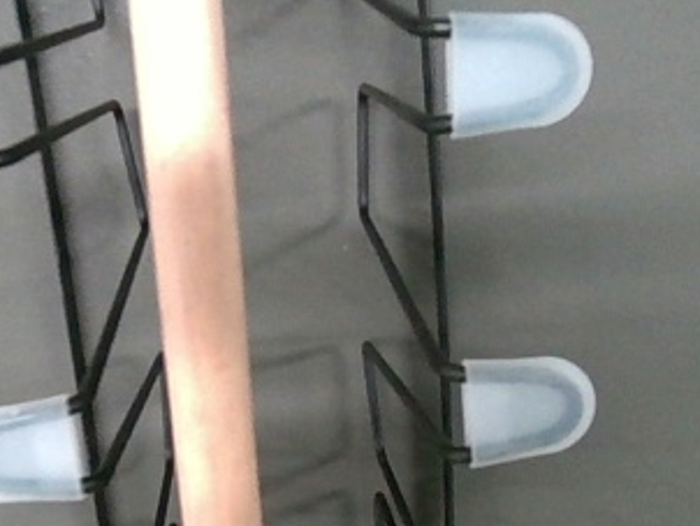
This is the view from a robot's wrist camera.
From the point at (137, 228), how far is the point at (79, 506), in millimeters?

111 mm.

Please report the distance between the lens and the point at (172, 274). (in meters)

0.140 m.

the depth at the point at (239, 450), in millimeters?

149 mm.

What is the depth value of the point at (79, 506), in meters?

0.329 m.

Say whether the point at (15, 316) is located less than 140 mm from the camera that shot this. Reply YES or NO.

NO.

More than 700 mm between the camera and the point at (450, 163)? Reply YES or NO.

NO.

